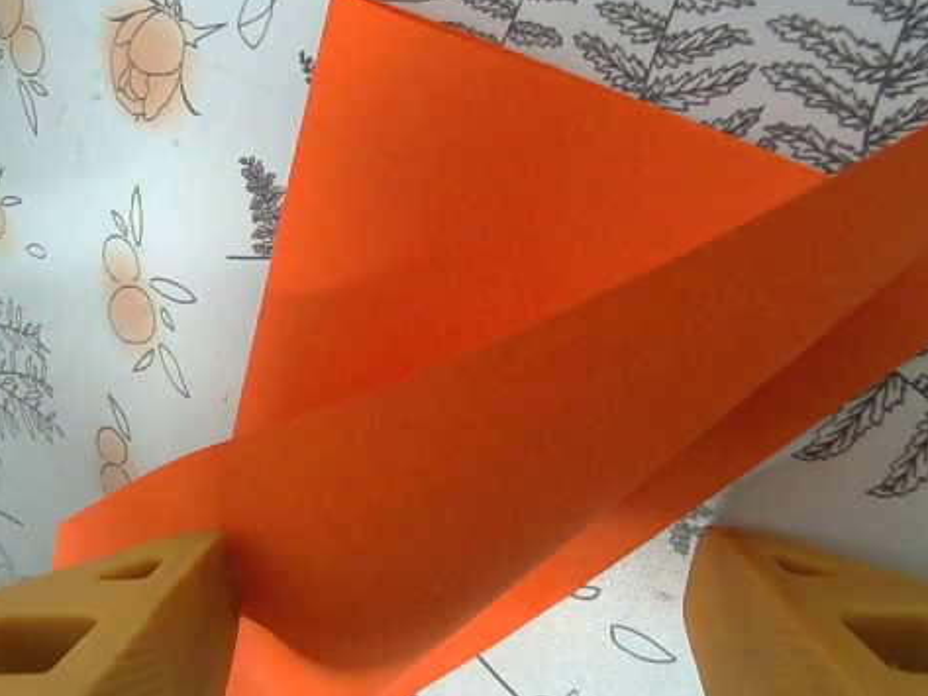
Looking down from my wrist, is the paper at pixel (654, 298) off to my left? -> no
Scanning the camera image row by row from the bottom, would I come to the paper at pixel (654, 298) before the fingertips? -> no
